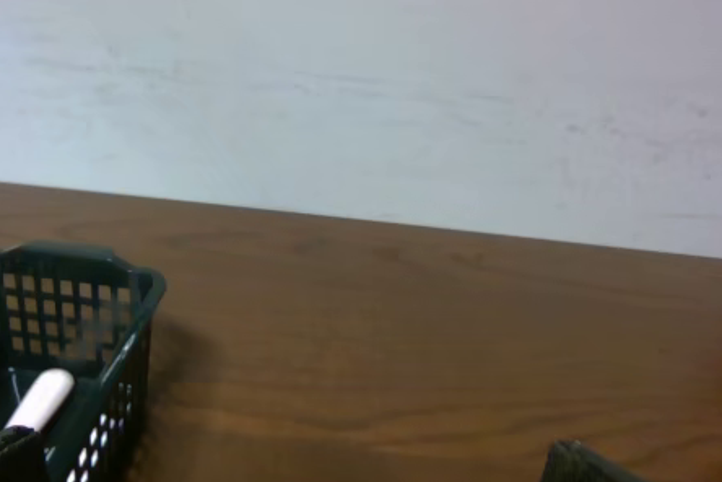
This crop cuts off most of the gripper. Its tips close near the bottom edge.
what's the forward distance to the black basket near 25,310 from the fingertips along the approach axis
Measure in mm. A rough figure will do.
220 millimetres
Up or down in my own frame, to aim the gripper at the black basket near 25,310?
Down
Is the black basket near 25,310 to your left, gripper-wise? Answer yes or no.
Yes
